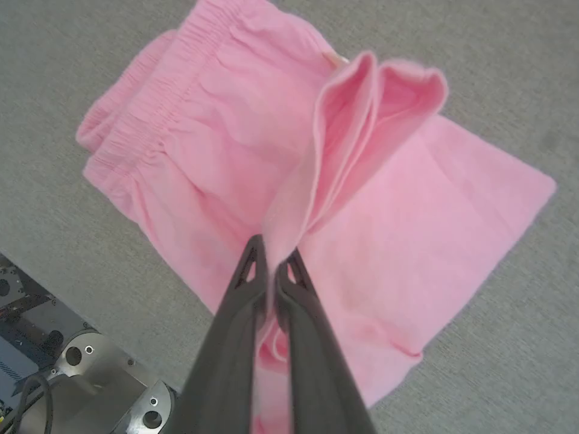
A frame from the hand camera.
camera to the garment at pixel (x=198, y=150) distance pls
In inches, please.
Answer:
Approx. 6.1 inches.
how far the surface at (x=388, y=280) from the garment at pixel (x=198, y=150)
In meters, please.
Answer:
Approx. 0.123 meters.
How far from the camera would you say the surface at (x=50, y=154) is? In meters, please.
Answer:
Approx. 0.174 meters.
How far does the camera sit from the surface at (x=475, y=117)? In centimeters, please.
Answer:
Approx. 17.2 centimeters.
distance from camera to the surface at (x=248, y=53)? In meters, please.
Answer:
Approx. 0.153 meters.
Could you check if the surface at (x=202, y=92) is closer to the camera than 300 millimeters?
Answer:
Yes.
